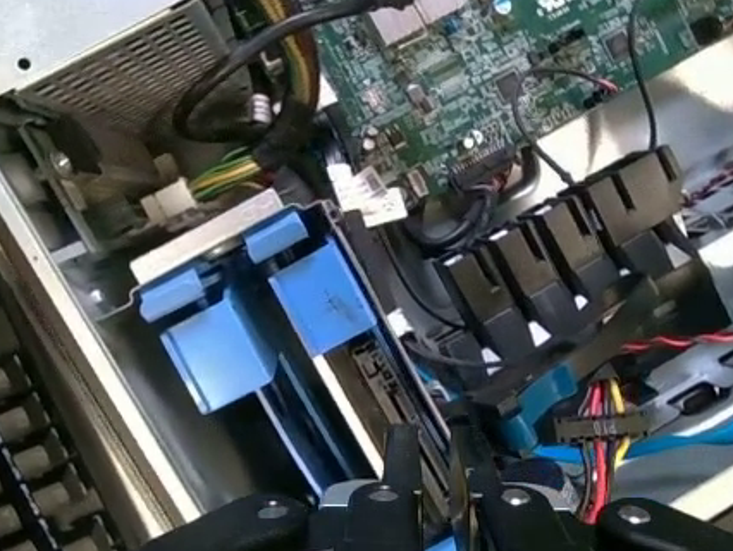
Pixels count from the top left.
Point (190, 202) vs the disk at pixel (375, 390): how much deeper into the scene is the first in mm? Use a full sentence.
Answer: The extra depth of point (190, 202) over the disk at pixel (375, 390) is 37 mm.
Point (234, 126) vs point (315, 107): how much deeper into the scene is the first in mm? Use a full sentence.
Answer: The extra depth of point (234, 126) over point (315, 107) is 50 mm.
Point (625, 142) vs point (147, 310): how much deeper into the scene is the first in mm? Use a full sentence.
Answer: The extra depth of point (625, 142) over point (147, 310) is 167 mm.
Point (116, 448) vs point (384, 362): how much deeper into the scene is the first in mm? Use a full sentence.
Answer: The extra depth of point (116, 448) over point (384, 362) is 155 mm.
What's the length of the vector from point (234, 126) to the disk at pixel (375, 390) in mm? Use a full sentence.
Answer: The straight-line distance between point (234, 126) and the disk at pixel (375, 390) is 161 mm.
